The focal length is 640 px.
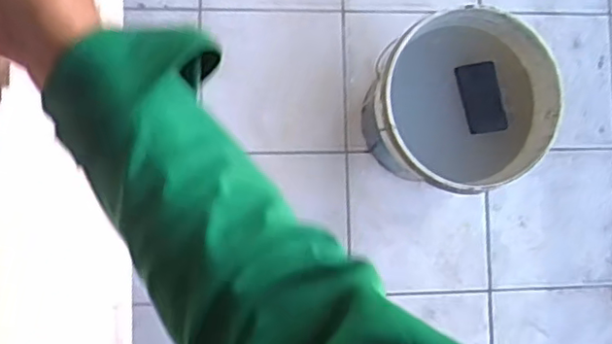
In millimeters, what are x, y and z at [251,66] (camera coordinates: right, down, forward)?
(-119, -228, 1386)

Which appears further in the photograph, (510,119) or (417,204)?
(417,204)

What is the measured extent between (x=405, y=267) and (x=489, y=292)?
0.19 meters

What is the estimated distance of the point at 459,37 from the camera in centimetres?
111.7

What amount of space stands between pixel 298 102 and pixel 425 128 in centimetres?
33.8

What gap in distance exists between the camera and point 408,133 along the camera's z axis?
115.0cm

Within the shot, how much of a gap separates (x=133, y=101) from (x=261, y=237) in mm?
96

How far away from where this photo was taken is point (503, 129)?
1154 mm

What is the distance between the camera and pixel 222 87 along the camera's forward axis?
54.58 inches

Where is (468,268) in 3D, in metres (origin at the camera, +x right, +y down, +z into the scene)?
(0.360, 0.214, 1.421)

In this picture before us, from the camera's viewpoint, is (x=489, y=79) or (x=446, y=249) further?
(x=446, y=249)

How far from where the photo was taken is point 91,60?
0.33 metres

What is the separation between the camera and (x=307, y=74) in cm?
138.4

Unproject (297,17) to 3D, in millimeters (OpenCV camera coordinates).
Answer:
(-18, -332, 1376)

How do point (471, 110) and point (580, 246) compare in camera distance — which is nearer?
point (471, 110)

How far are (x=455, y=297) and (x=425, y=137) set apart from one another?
43.9cm

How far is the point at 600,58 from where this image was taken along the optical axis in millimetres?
1474

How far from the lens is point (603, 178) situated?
1.46 meters

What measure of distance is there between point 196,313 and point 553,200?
1.30 metres

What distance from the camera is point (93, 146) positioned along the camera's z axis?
335 mm

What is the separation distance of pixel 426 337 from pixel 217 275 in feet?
0.34
